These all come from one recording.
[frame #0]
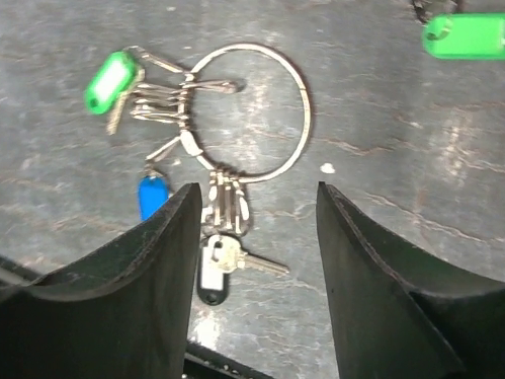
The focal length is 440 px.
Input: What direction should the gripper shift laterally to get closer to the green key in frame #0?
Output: left
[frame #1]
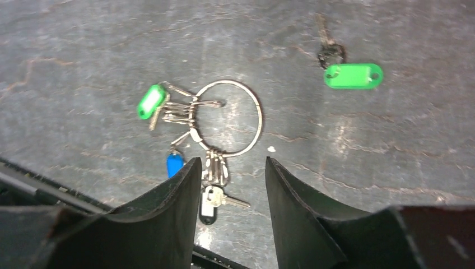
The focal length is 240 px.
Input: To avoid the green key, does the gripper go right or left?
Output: right
